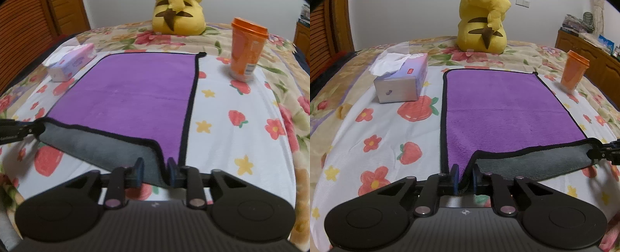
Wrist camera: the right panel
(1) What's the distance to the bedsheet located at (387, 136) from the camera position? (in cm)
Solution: 20.7 centimeters.
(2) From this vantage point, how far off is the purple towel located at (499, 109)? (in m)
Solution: 0.267 meters.
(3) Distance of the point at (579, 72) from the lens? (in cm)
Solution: 30.8 centimeters.
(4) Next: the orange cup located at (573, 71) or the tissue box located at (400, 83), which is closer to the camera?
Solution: The tissue box.
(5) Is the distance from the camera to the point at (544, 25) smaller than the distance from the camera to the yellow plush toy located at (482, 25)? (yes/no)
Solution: No.
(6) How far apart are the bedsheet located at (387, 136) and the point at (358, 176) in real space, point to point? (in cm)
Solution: 8.2 centimeters.
